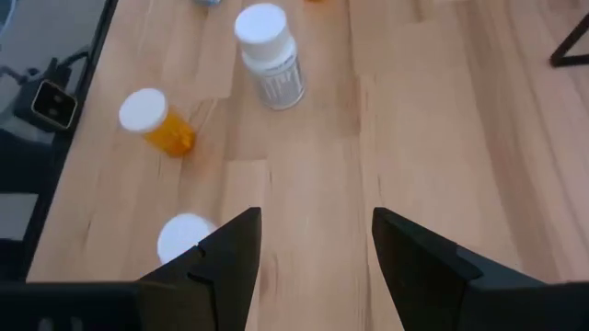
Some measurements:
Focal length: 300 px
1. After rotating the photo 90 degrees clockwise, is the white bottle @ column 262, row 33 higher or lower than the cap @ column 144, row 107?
Lower.
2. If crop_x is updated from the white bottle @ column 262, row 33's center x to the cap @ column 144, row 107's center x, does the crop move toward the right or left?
Left.
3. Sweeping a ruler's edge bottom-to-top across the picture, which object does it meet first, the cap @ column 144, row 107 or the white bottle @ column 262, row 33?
The cap.
